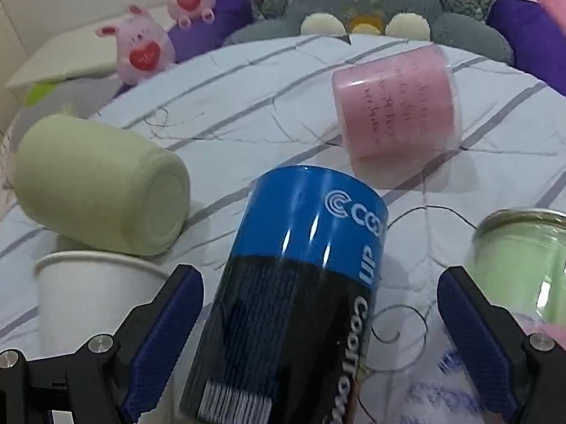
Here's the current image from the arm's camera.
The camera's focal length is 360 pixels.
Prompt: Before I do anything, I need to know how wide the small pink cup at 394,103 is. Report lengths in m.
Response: 0.065 metres

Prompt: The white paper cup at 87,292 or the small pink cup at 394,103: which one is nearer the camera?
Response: The white paper cup

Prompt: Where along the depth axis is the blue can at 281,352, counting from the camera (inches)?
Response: 4.0 inches

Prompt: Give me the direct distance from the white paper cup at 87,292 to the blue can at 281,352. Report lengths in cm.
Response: 8.0 centimetres

